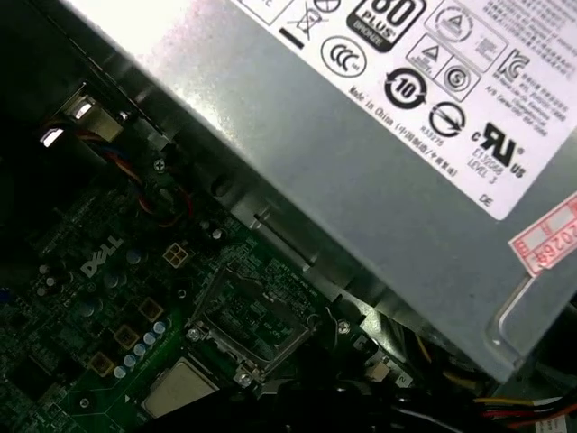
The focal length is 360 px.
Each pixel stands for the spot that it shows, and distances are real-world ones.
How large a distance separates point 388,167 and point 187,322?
162 millimetres

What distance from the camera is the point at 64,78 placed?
14.8 cm

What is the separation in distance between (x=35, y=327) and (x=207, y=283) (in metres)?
0.094

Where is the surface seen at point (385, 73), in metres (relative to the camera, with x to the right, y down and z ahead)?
(0.016, -0.024, 0.057)

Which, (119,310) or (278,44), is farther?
(119,310)

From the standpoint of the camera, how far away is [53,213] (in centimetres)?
19.4

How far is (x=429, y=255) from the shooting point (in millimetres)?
55

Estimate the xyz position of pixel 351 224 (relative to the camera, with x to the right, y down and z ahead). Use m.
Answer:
(0.010, 0.001, 0.055)

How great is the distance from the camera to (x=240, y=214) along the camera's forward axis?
203mm

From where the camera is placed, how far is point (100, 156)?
0.168m

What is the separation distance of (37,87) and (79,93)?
0.072ft

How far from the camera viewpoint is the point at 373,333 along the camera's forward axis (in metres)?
0.202

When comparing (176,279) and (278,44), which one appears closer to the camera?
(278,44)

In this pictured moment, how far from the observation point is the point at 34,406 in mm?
185

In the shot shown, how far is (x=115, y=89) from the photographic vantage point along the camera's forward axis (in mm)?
170

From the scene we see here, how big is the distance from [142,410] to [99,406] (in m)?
0.024

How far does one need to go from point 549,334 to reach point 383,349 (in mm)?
98

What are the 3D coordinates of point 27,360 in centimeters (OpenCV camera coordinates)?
(-13.8, 7.4, 18.6)

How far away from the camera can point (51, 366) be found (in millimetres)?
187

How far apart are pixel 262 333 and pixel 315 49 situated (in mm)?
162

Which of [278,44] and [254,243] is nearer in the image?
[278,44]
